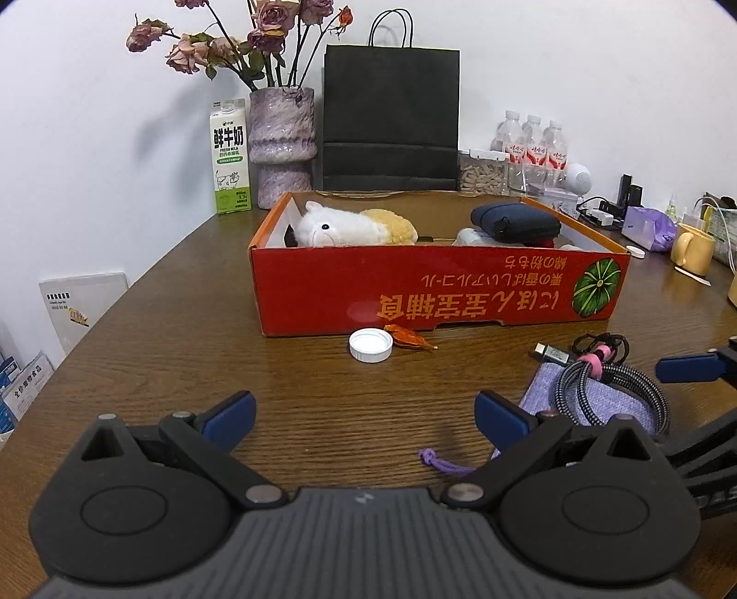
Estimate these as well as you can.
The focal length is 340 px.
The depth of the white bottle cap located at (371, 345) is 23.6 centimetres.
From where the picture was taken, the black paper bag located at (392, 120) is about 56.9 centimetres away.
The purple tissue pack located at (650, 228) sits 50.6 centimetres from the camera.
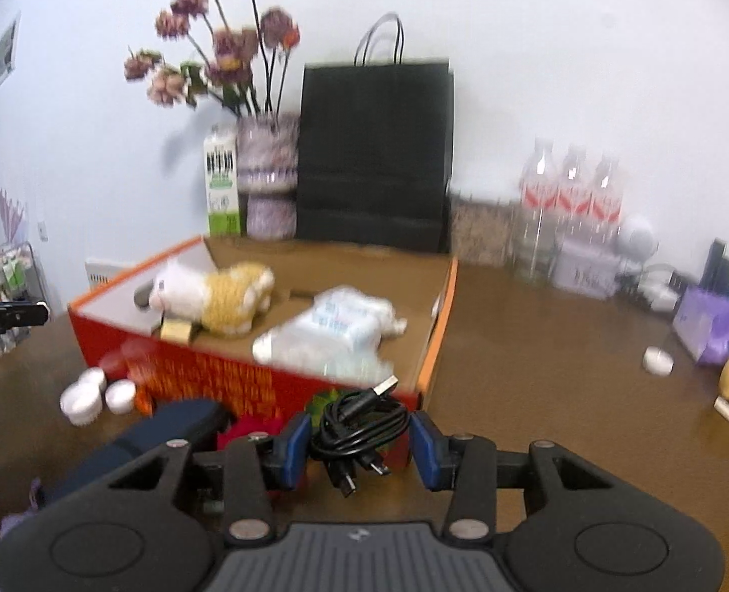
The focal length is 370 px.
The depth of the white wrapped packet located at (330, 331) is 30.0 centimetres.
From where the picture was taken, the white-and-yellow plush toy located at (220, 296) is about 34.5 centimetres away.
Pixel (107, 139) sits 87.9 centimetres from the camera.
